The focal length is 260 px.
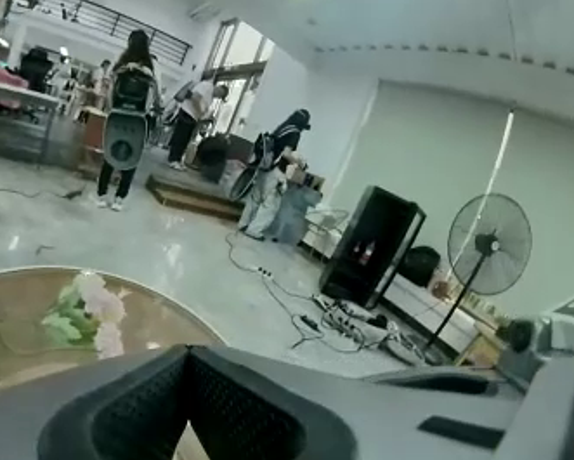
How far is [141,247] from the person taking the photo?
160.2 centimetres

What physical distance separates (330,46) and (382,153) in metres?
1.714

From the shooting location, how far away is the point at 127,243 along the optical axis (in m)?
1.541

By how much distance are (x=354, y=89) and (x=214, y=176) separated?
7.739ft

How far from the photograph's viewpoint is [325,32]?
3103 millimetres

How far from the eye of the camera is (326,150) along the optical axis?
3636 mm

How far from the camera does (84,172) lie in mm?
2168

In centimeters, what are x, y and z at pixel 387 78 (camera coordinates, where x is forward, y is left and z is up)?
(313.9, -136.8, 182.9)

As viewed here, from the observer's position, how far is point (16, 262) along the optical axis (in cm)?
79.6

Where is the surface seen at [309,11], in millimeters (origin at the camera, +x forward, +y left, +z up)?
(2697, -467, 2581)

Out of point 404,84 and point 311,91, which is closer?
point 404,84

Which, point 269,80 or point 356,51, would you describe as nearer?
point 356,51

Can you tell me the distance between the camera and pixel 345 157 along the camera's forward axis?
3537mm

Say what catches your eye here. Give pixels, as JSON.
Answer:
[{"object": "fan", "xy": [491, 245]}, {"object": "speaker", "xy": [375, 249]}]

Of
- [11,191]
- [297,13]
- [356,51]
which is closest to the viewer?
[11,191]

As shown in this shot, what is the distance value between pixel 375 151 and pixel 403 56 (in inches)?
48.72

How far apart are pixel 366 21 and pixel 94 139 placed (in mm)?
3294

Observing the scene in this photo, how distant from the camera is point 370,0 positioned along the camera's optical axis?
2.214 m
